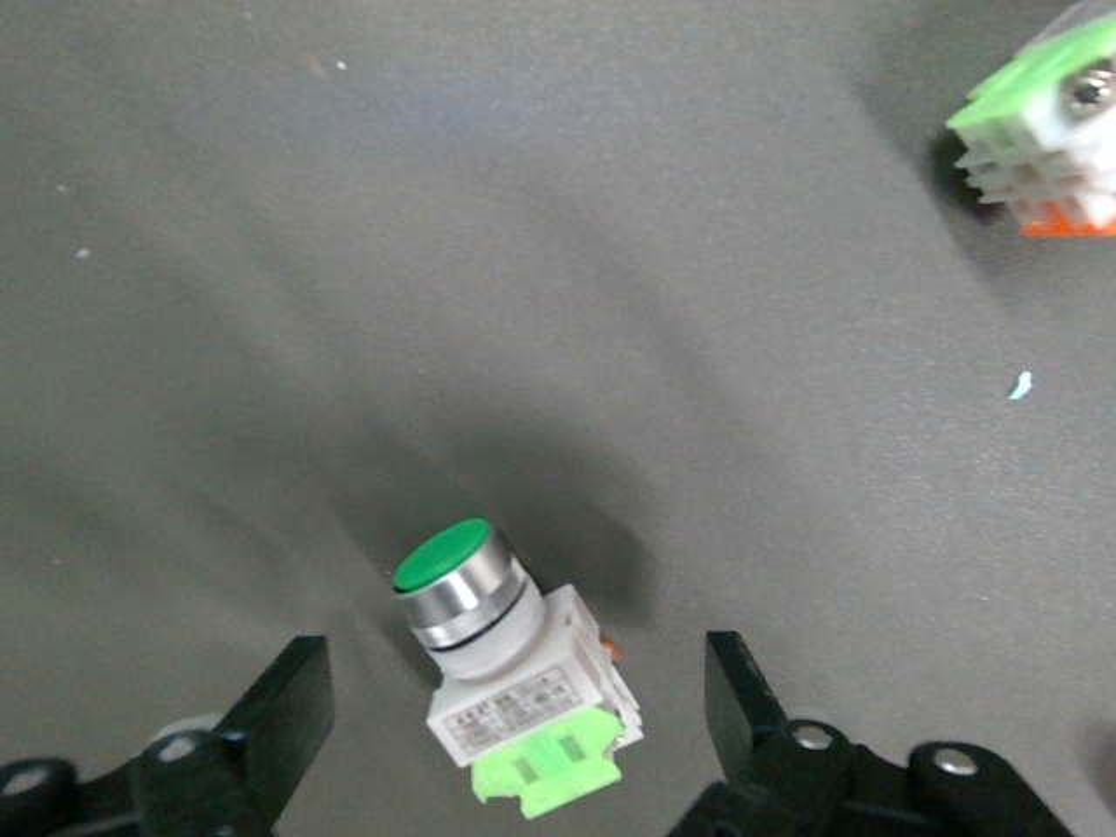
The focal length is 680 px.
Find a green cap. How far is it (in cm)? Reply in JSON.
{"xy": [450, 548], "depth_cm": 14.9}
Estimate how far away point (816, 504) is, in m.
0.16
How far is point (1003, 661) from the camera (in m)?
0.17
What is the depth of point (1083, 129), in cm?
10.9
